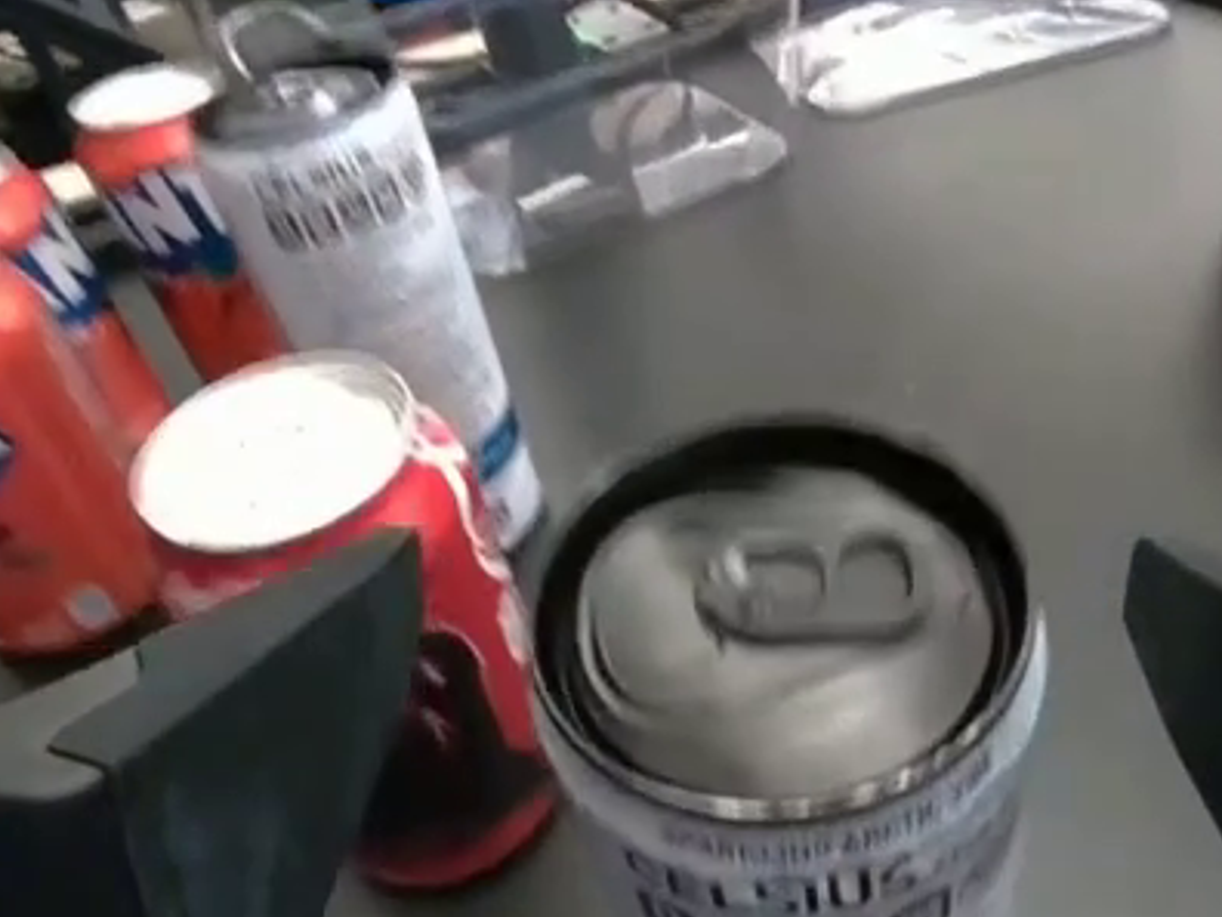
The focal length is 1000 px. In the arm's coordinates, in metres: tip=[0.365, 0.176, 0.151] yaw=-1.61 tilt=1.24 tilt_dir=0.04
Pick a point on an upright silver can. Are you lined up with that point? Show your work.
Upright silver can: at (782, 665)
Going straight down, the gripper lands at: (785, 567)
Error right in the picture ≈ -0.002 m
Error up in the picture ≈ -0.012 m
Picture right, in the arm's axes = (cos(yaw), sin(yaw)) = (cos(-1.61), sin(-1.61)) = (-0.039, -0.999)
Picture up, in the arm's axes = (-sin(yaw), cos(yaw)) = (0.999, -0.039)
Move = error right · picture right + error up · picture up = -0.002 · (-0.039, -0.999) + (-0.012) · (0.999, -0.039) = (-0.012, 0.002) m
Target = tip + move = (0.365, 0.176) + (-0.012, 0.002) = (0.353, 0.178) m
Length of the move = √((-0.012)² + 0.002²) = 0.012 m
Lined up (within 0.02 m)? 0.012 < 0.02, so yes
